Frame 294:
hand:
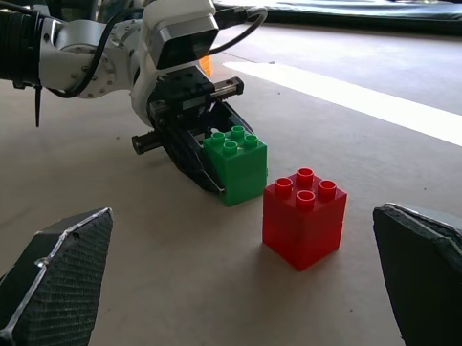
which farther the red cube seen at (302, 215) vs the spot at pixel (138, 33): The spot at pixel (138, 33).
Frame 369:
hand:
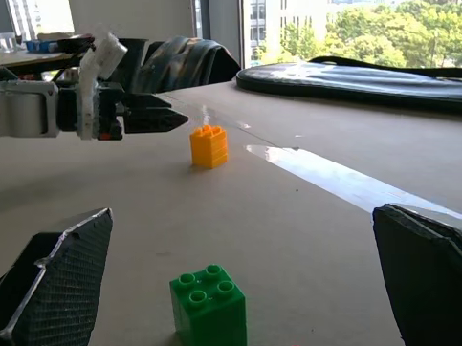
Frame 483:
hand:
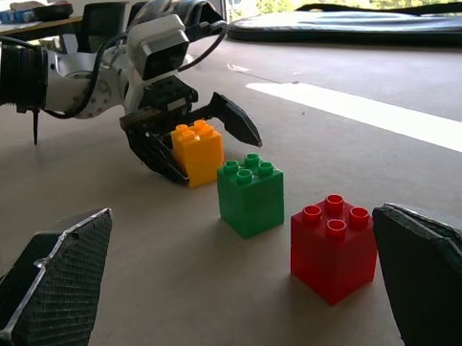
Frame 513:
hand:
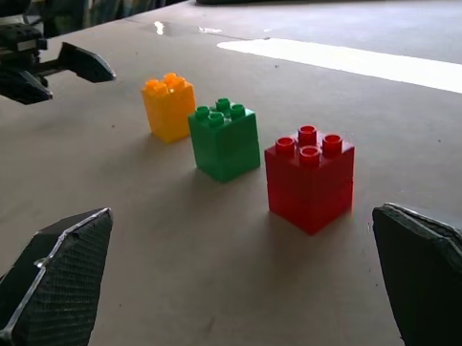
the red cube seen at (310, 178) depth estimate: 18 cm.
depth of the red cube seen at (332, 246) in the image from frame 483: 18 cm.
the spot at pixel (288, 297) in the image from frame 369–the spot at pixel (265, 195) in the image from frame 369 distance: 14 cm.
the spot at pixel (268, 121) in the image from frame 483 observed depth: 41 cm.
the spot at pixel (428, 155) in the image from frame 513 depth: 23 cm.
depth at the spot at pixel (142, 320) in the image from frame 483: 19 cm.
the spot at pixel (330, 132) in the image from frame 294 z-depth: 34 cm.
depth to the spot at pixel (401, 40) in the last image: 42 cm.
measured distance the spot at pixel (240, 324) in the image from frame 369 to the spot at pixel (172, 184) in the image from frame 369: 23 cm.
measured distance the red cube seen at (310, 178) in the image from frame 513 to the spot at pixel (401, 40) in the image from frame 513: 32 cm.
